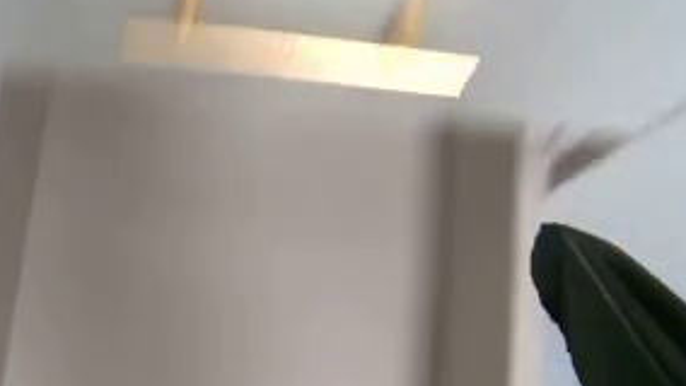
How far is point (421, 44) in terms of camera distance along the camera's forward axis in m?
0.38

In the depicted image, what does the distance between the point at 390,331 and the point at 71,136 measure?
0.28 metres

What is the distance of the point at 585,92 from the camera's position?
43.4 centimetres

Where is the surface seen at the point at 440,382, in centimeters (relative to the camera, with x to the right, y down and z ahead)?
(7.0, 14.0, 59.8)

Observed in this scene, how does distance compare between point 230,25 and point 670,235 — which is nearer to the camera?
point 230,25

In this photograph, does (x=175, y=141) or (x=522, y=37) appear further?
(x=175, y=141)

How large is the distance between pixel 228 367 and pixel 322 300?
8.7 cm

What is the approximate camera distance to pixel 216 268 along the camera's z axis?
0.59 meters

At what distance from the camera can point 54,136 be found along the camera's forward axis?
1.865 feet

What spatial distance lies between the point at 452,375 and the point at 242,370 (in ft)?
0.49

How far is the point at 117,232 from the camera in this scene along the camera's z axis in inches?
22.71

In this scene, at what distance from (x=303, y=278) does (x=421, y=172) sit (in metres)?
0.12

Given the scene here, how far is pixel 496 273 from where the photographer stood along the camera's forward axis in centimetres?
52.1

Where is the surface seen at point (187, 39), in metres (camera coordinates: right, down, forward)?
(-0.070, -0.069, 0.355)

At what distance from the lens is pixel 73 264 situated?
0.56 meters

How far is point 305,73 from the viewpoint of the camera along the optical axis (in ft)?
1.19

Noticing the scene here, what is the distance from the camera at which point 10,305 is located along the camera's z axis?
52.6cm

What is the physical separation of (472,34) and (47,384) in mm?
378

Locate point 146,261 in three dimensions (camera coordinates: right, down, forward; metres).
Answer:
(-0.147, 0.051, 0.576)

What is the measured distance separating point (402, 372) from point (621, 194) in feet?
0.65

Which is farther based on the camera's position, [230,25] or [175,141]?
[175,141]
